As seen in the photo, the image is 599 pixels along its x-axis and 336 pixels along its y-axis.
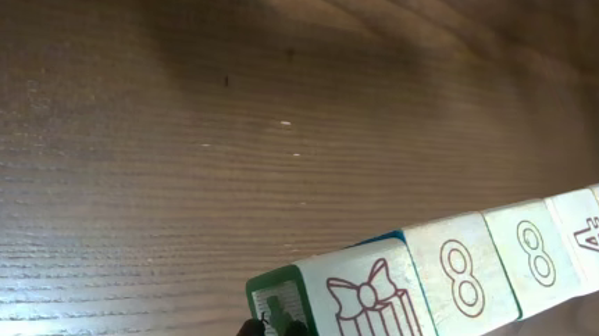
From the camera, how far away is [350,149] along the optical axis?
256 millimetres

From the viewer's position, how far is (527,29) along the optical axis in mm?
330

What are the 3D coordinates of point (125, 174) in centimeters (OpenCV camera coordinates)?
(-7.5, 0.3, 19.0)

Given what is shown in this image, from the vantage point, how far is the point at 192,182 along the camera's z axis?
20.7 cm

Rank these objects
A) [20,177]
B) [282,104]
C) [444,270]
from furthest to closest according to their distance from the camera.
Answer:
[282,104] > [20,177] > [444,270]

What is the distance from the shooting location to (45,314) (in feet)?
0.585

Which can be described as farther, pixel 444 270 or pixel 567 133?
pixel 567 133

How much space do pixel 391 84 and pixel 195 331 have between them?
0.568 ft

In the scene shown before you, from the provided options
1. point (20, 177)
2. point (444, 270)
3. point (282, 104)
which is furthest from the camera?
point (282, 104)

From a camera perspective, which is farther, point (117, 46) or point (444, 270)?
point (117, 46)

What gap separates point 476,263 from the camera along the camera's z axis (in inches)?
4.81

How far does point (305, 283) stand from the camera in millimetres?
95

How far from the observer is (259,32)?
0.217m

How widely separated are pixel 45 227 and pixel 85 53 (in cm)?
7.2

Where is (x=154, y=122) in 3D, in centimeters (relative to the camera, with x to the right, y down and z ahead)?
(-6.3, -2.0, 19.5)

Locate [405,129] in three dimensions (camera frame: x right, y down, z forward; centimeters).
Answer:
(6.3, -2.3, 27.7)

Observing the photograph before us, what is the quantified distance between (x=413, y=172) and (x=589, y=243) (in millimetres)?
139

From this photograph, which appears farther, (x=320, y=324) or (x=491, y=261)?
(x=491, y=261)

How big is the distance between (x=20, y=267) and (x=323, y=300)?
13.9 cm

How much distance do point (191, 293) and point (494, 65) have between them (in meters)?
0.247

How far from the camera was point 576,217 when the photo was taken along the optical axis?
152 millimetres

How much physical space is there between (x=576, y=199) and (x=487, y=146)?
0.173 metres

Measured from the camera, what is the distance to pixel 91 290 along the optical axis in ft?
0.615
